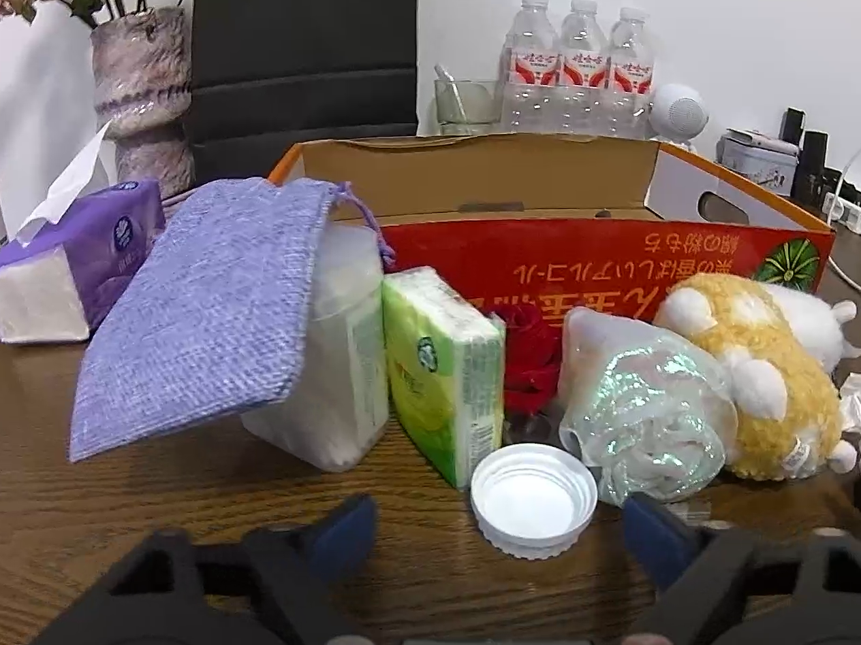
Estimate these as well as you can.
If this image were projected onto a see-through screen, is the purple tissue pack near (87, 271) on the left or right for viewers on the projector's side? Left.
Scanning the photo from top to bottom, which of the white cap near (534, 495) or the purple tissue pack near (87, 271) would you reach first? The purple tissue pack.
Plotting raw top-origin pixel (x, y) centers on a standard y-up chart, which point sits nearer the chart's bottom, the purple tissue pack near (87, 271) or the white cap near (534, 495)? The purple tissue pack.
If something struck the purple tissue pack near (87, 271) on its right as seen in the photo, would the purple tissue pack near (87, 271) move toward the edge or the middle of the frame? The edge.
